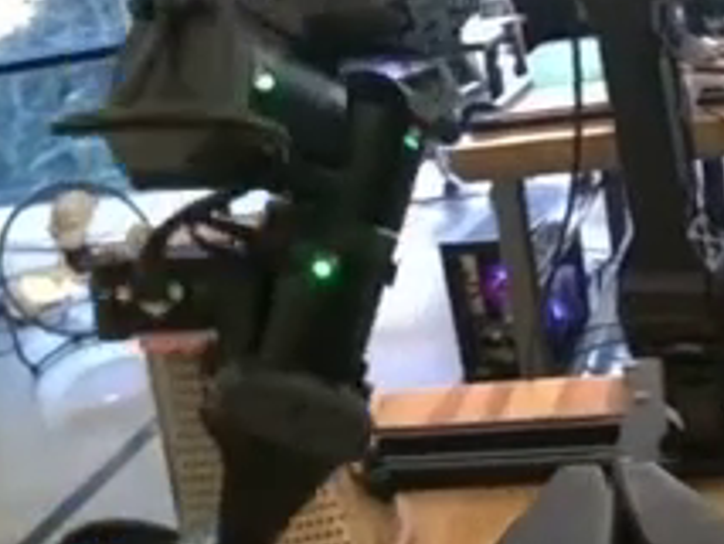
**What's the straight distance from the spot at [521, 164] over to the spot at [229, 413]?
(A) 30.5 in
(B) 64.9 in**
B

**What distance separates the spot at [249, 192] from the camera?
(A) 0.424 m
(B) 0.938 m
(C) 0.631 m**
A

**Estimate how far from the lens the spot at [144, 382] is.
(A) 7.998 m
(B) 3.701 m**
B

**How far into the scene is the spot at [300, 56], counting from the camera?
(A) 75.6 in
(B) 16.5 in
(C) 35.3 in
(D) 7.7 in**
B

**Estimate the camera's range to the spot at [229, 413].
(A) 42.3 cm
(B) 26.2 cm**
A

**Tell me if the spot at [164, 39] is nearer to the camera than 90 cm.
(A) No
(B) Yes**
B

